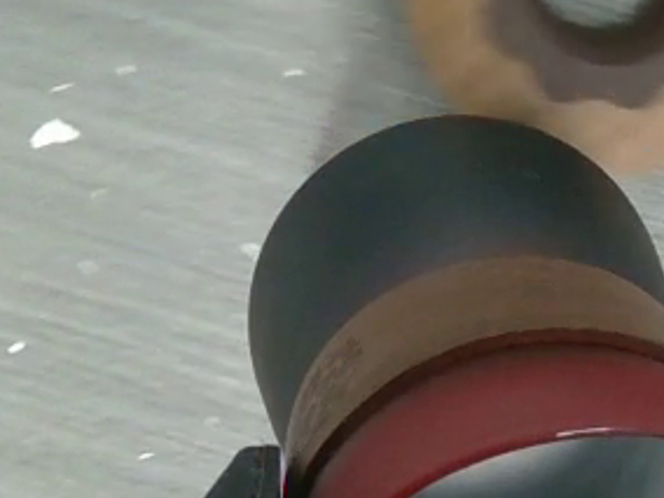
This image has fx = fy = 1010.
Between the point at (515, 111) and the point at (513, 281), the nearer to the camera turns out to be the point at (513, 281).
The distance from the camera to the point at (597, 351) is 4.5 inches.
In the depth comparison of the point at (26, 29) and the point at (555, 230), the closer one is the point at (555, 230).
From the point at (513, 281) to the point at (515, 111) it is 4.8 inches.
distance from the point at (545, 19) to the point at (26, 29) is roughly 5.3 inches
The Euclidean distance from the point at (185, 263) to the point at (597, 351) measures 7.3 inches.
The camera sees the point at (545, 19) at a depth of 9.9 inches.
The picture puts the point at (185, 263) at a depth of 11.2 inches.
